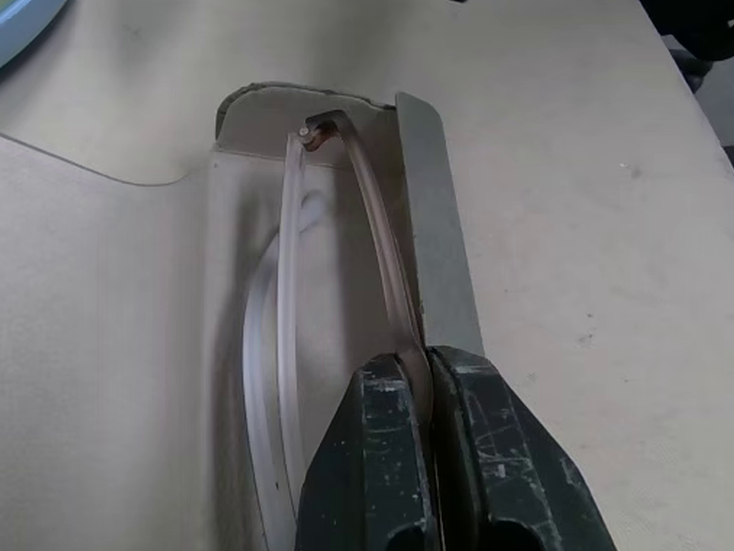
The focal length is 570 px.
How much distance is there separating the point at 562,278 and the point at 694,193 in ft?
0.182

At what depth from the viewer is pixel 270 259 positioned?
143 mm

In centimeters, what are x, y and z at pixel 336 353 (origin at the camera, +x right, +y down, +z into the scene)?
(-0.7, 1.9, 13.4)

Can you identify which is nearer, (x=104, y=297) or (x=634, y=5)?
(x=104, y=297)

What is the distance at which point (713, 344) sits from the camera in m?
0.152

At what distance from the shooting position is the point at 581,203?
0.169 meters

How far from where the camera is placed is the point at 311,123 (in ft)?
0.473

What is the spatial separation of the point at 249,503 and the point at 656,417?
0.329 ft

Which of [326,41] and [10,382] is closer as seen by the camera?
[10,382]

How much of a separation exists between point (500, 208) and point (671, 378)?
6.3cm

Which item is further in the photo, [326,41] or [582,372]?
[326,41]

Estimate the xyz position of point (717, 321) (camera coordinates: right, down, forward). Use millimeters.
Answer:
(95, 13, 155)

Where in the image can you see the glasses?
(381, 242)

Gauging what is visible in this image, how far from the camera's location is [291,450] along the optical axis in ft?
0.382

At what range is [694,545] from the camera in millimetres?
128

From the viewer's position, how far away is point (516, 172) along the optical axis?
172mm

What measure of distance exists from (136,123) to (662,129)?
163 mm

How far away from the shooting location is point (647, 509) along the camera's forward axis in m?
0.130
